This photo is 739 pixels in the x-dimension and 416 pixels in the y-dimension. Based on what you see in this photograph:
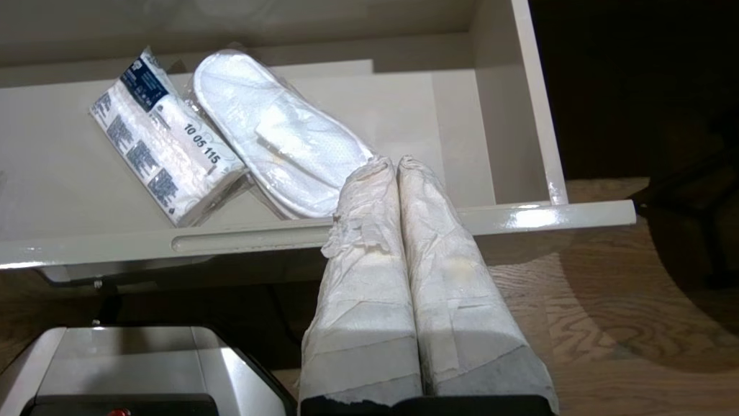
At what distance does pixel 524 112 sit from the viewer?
1.364ft

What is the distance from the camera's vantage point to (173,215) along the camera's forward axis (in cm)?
52.2

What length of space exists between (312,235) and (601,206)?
224 millimetres

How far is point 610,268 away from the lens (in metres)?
0.93

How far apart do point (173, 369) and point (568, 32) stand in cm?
103.0

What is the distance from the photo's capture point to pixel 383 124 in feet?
1.81

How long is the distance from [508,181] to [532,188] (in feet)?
0.22

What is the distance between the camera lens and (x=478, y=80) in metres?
0.56

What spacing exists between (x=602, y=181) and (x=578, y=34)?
1.126ft

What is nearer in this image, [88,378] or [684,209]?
[88,378]

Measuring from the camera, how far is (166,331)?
0.65 metres

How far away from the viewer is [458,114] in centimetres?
55.4

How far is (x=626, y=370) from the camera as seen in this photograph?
89.3 cm

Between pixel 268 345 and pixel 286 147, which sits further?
pixel 268 345

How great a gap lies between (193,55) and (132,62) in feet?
0.25

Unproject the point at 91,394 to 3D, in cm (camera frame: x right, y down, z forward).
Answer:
(-38.6, 25.7, 62.9)

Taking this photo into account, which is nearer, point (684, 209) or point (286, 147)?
point (286, 147)

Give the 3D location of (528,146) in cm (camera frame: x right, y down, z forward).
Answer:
(14.2, -5.5, 41.6)

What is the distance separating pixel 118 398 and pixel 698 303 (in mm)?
1040

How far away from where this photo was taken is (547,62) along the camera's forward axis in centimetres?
102.9

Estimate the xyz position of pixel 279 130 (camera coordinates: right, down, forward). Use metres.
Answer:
(-0.098, -0.085, 0.504)
